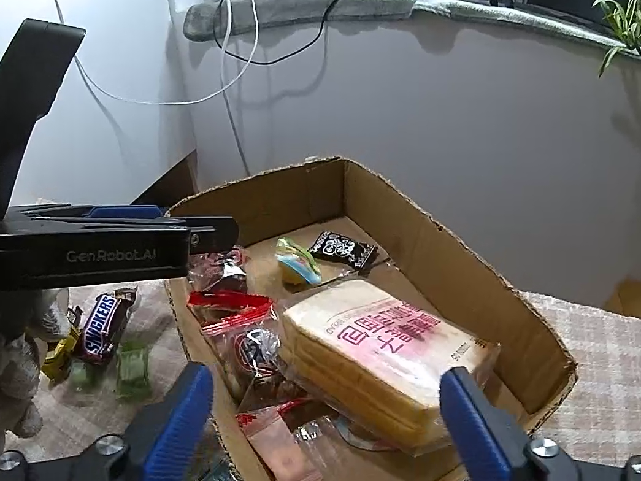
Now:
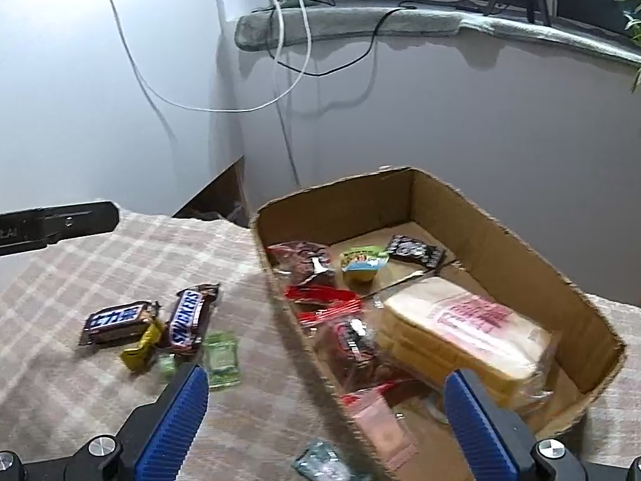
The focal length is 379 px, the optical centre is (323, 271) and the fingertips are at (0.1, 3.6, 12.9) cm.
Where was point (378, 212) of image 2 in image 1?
[306, 207]
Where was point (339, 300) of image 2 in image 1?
[250, 307]
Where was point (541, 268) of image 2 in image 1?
[479, 270]
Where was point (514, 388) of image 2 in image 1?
[428, 418]
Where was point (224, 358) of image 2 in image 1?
[134, 368]
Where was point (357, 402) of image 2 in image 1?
[254, 422]
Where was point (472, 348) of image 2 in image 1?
[378, 369]
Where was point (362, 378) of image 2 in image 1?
[267, 395]
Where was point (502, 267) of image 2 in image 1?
[437, 268]
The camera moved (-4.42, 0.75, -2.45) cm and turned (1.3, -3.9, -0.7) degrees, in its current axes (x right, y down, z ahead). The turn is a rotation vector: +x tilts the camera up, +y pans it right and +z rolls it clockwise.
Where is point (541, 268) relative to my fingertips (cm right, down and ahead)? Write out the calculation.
Same point in image 1: (479, 270)
Lens distortion: too large to triangulate
Estimated depth ≈ 23.3 cm
Right of the camera ≈ 15.3 cm
Down from the camera ≈ -0.2 cm
Offset = (right, down, depth) - fingertips = (15.3, -0.2, 23.3) - (0.1, 3.6, 12.9) = (15.2, -3.8, 10.4) cm
Would closing now pinch that exact spot? no
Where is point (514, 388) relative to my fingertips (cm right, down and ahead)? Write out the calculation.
Same point in image 1: (428, 418)
Lens distortion: too large to triangulate
Estimated depth ≈ 17.2 cm
Right of the camera ≈ 10.0 cm
Down from the camera ≈ 6.1 cm
Offset = (right, down, depth) - fingertips = (10.0, 6.1, 17.2) - (0.1, 3.6, 12.9) = (9.9, 2.5, 4.3) cm
Would closing now pinch that exact spot? no
